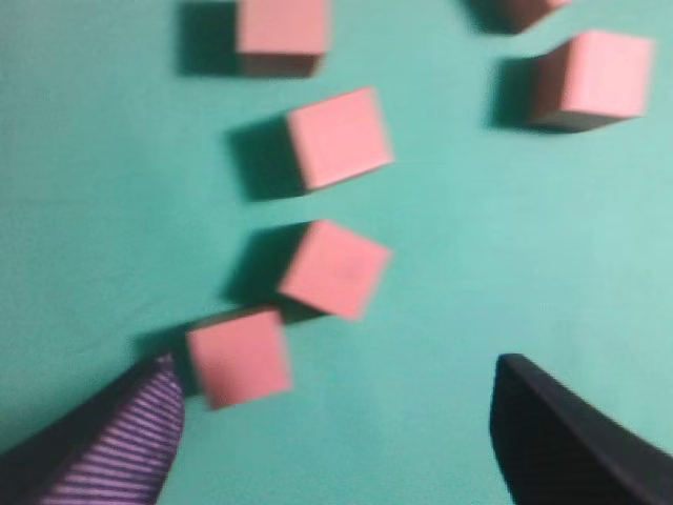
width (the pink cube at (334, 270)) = 3 cm
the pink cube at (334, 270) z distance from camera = 20 cm
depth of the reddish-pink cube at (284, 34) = 19 cm
